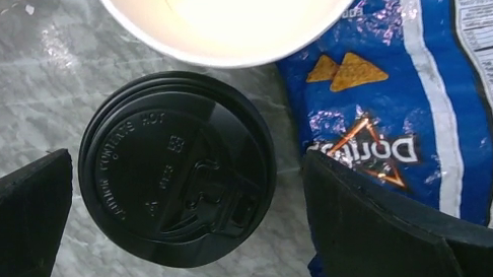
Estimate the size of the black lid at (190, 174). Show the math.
Actual size ≈ 8.5 cm
Edge pixels: (89, 124), (265, 212)
Size in the image = √((265 - 89)² + (212 - 124)²) = 197 px
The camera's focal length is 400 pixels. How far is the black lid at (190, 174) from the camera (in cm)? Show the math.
Distance = focal length · actual size / size in the image = 400 · 8.5 / 197 = 17.3 cm
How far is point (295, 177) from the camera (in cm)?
29.2
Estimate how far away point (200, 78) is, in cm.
17.6
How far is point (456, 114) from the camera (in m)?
0.220
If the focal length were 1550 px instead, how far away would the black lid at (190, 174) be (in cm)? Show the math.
Distance = focal length · actual size / size in the image = 1550 · 8.5 / 197 = 66.9 cm
